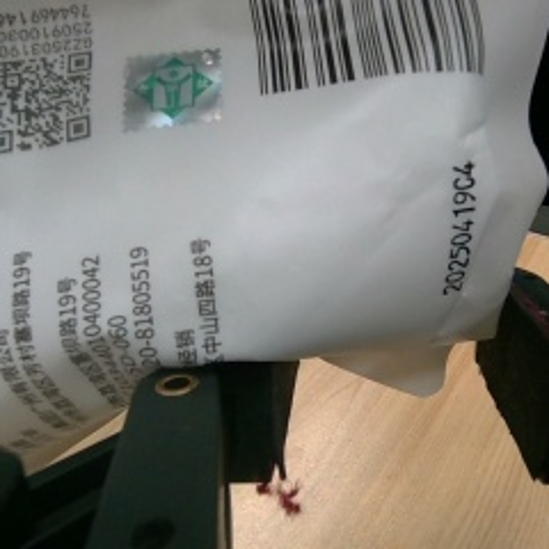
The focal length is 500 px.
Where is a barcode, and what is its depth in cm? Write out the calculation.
Pixel: (328, 40)
Edges: (257, 46), (483, 46)
Size in pixels = 483 − 257 = 226 px
Actual size ≈ 3.0 cm
Distance = focal length × actual size ÷ size in pixels = 500 × 3.0 ÷ 226 = 6.6 cm
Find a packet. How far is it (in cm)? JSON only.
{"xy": [188, 184], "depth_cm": 6.4}
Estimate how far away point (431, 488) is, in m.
0.201
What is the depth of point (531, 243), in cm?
35.0
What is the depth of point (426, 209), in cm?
6.5
